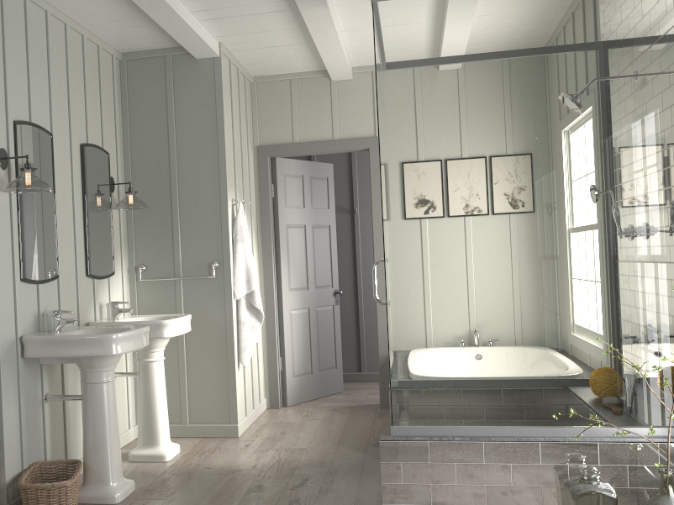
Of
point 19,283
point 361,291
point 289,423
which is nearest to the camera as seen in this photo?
point 19,283

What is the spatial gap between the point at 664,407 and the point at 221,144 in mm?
3258

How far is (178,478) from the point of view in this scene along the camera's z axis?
419cm

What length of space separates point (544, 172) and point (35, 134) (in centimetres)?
263

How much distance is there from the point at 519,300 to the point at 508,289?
0.21ft

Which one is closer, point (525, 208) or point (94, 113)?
point (525, 208)

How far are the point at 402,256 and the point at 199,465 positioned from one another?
2.10 meters

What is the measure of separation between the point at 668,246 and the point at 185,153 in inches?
128

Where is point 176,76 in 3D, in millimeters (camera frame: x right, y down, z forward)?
(-1145, -1261, 5225)

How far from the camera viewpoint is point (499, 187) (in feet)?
10.4

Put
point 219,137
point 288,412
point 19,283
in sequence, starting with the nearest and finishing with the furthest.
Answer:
point 19,283
point 219,137
point 288,412

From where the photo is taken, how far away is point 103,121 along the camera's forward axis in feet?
16.0

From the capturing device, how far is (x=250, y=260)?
17.4 feet

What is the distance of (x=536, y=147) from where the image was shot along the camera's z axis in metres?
3.16

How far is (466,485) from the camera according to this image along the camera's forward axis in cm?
314

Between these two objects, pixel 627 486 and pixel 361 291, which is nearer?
pixel 627 486

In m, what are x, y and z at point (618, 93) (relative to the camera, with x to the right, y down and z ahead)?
(1.12, -0.64, 3.13)

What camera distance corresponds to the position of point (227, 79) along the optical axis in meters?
5.37

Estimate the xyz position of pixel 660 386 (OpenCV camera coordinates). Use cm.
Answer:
(127, 54, 311)

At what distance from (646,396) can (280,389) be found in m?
3.56

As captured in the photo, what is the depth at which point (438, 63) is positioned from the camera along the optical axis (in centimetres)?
320

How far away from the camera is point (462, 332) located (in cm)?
319

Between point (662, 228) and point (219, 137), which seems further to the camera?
point (219, 137)
